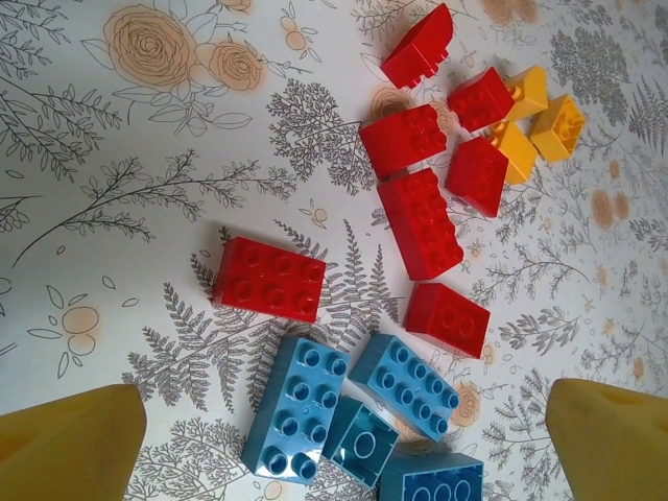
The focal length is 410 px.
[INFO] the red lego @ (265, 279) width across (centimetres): 3
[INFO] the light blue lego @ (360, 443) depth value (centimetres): 21
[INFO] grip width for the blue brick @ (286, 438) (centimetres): 3
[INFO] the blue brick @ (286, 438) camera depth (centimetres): 19
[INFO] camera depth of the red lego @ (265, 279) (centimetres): 19
